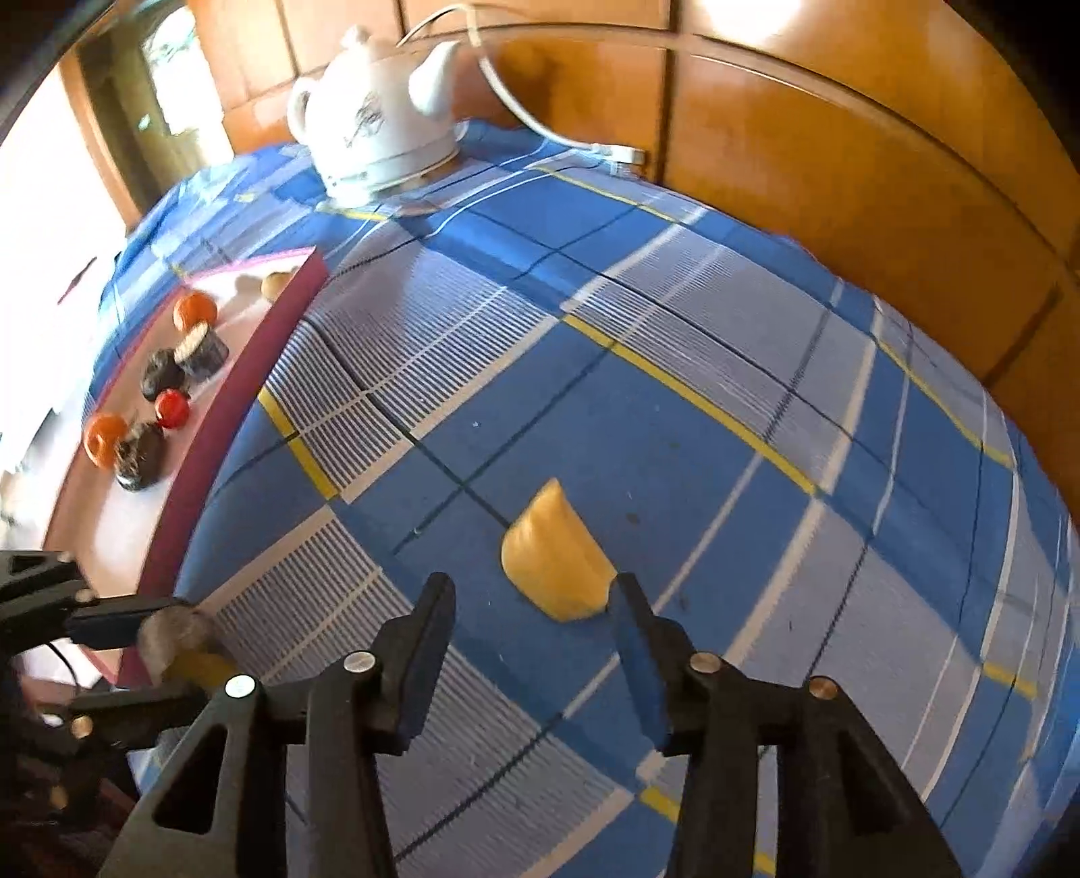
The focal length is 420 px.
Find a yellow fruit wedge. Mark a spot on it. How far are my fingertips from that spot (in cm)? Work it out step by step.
Where the fingertips would meet: pixel (534, 586), depth ≈ 12.9 cm
Yellow fruit wedge: pixel (553, 559), depth ≈ 14.0 cm
Ahead = object depth - fingertip depth = 14.0 - 12.9 = 1.1 cm
Right of the fingertips ≈ 0.6 cm
Down from the fingertips ≈ -0.7 cm
Straight-line distance = sqrt(ahead^2 + right^2 + down^2) = sqrt(1.1^2 + 0.6^2 + (-0.7)^2) = 1.4 cm
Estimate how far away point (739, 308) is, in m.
0.226
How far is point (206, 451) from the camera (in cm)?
17.0
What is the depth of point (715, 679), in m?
0.068
